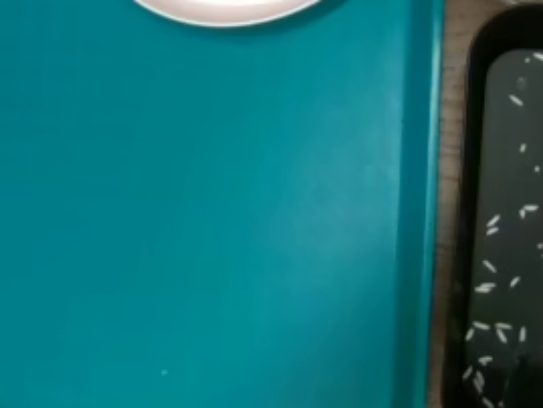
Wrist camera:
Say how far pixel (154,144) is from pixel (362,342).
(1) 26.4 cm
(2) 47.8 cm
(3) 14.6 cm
(3)
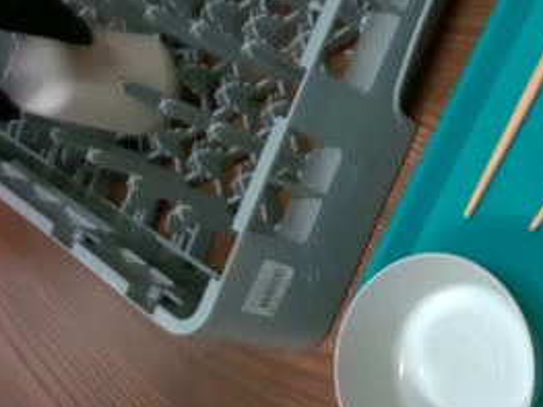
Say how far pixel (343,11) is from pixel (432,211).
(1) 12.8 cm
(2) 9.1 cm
(1)
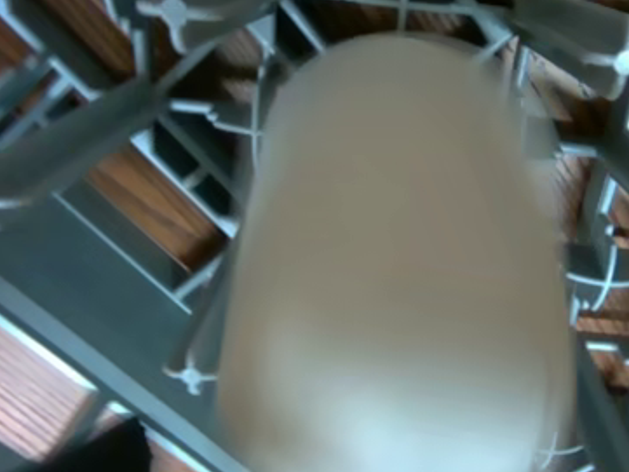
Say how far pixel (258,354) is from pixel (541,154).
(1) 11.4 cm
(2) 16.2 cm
(1)
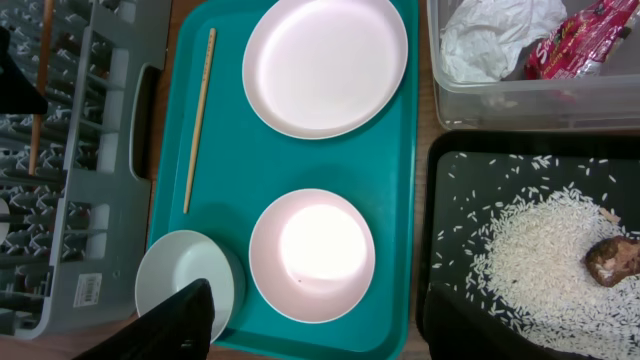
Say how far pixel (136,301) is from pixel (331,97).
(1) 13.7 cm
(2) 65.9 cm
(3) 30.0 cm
(3)
